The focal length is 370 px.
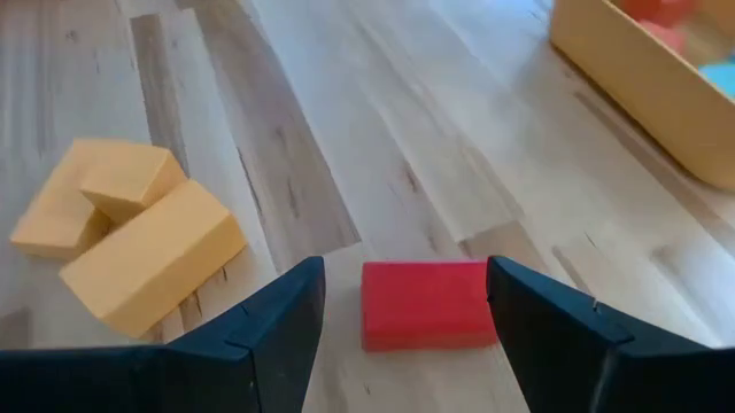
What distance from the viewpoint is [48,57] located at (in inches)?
9.55

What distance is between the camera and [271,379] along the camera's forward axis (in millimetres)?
67

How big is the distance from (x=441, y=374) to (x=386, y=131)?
0.139 metres

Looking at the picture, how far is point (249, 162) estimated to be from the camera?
209 mm

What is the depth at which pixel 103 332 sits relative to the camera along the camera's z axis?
0.517 feet

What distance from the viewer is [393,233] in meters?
0.192

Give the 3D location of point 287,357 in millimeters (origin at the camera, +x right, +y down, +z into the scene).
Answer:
(-18, 30, 74)

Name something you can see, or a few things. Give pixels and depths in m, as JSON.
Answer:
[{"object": "red block", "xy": [426, 304], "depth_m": 0.143}]

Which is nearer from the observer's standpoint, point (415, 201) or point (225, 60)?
point (415, 201)

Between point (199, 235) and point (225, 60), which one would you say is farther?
point (225, 60)

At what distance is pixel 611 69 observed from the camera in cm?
24.2

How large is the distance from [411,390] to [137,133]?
20.3cm

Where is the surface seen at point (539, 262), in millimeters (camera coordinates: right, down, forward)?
(82, 27, 189)

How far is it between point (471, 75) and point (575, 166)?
0.095 m

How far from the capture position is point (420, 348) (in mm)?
159

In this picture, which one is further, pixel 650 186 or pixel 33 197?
pixel 650 186

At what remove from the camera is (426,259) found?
18.5 cm

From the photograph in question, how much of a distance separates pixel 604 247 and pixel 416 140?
118 millimetres
